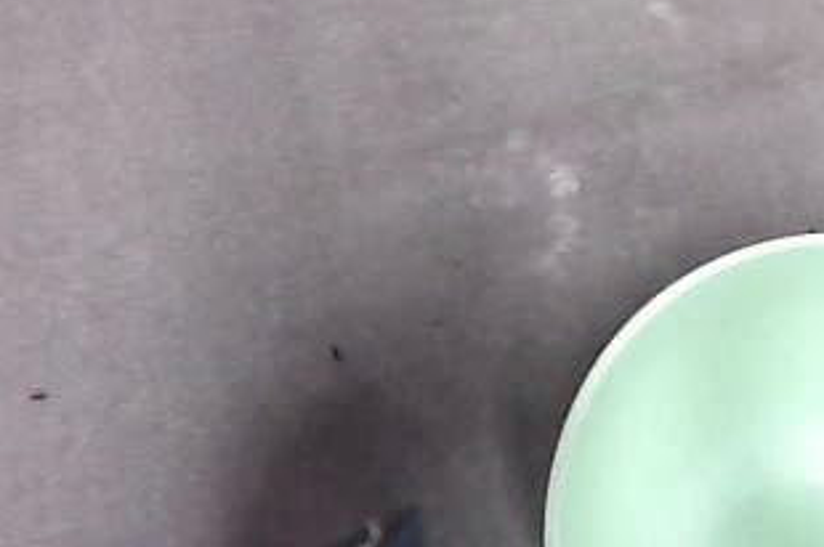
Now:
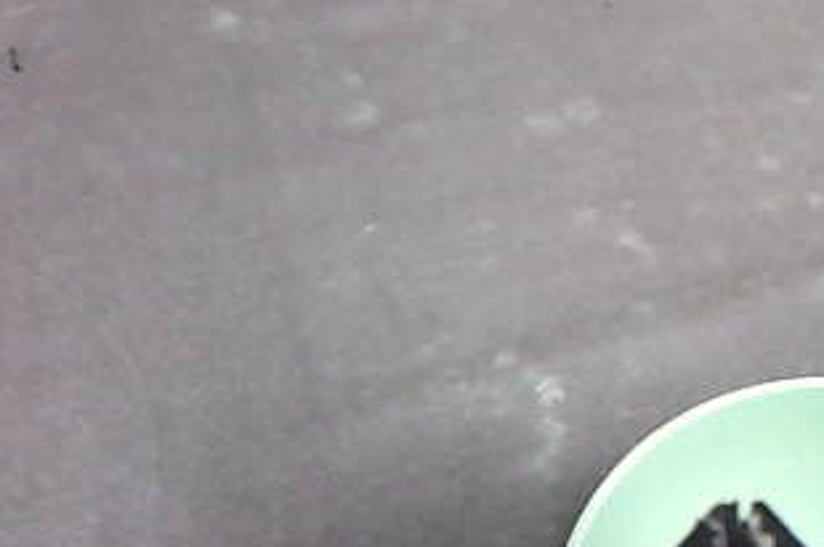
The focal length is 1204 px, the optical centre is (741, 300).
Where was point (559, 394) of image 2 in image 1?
[573, 186]
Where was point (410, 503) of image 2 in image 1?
[412, 294]
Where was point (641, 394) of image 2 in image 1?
[659, 191]
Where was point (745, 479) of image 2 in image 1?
[761, 326]
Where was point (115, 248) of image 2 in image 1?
out of view
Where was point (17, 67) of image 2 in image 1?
out of view
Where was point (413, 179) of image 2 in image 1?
out of view
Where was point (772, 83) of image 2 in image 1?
out of view
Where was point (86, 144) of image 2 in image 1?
out of view
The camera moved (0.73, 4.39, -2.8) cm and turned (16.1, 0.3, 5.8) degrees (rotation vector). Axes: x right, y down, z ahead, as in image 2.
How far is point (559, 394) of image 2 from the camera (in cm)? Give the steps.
In image 1: (573, 186)
Lens distortion: small
With the camera's turn undone = (573, 186) rotated by (-16.1, -0.3, -5.8) degrees = (571, 545)
Disparity in y = 545 - 394 = 151 px
Pixels from centre = 545 - 300 = 245 px
Depth = (focal length · move down - pixels from centre · move ahead) / disparity = (1204 · 4.39 - 245 · (-2.8)) / 151 = (5285.56 - (-686)) / 151 = 5971.56 / 151 = 39.5 cm
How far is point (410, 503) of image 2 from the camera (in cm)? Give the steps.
In image 1: (412, 294)
Lens distortion: small
With the camera's turn undone = (412, 294) rotated by (-16.1, -0.3, -5.8) degrees = (410, 677)
Disparity in y = 677 - 503 = 174 px
Pixels from centre = 677 - 300 = 377 px
Depth = (focal length · move down - pixels from centre · move ahead) / disparity = (1204 · 4.39 - 377 · (-2.8)) / 174 = (5285.56 - (-1055.6)) / 174 = 6341.16 / 174 = 36.4 cm
